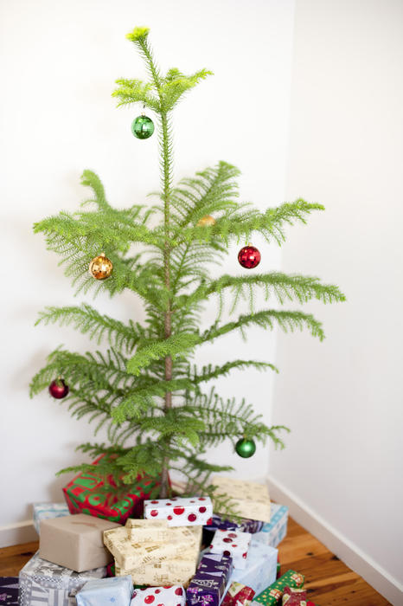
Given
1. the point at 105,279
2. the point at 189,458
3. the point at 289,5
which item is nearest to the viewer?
the point at 105,279

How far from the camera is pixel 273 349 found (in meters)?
2.48

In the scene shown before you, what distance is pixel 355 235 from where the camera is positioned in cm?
198

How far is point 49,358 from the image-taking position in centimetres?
174

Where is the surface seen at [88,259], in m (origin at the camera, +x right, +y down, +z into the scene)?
(-0.32, -0.12, 1.49)

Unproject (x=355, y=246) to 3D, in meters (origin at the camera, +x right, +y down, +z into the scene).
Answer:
(0.58, -0.21, 1.98)

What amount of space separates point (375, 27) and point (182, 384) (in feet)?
4.58

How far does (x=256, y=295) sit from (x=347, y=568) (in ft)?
3.71

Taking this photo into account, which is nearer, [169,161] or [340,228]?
[169,161]

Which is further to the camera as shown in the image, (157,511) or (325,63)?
(325,63)

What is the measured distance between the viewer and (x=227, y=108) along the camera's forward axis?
2170 millimetres

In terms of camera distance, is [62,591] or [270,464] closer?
[62,591]

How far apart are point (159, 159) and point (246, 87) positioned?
53cm

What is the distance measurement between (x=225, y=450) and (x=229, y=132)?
1.41m

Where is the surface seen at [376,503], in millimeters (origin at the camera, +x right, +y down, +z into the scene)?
(630, 721, 1894)

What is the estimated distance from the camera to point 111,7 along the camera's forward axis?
1904mm

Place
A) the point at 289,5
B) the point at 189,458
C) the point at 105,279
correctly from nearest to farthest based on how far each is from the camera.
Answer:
the point at 105,279
the point at 189,458
the point at 289,5

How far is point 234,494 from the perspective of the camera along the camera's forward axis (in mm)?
2010

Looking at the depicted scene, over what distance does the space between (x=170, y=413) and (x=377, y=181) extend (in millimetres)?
1080

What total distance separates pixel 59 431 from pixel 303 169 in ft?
4.85

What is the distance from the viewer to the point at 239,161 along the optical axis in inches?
87.8

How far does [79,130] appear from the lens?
1.93 metres

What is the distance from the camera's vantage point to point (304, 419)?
7.50ft
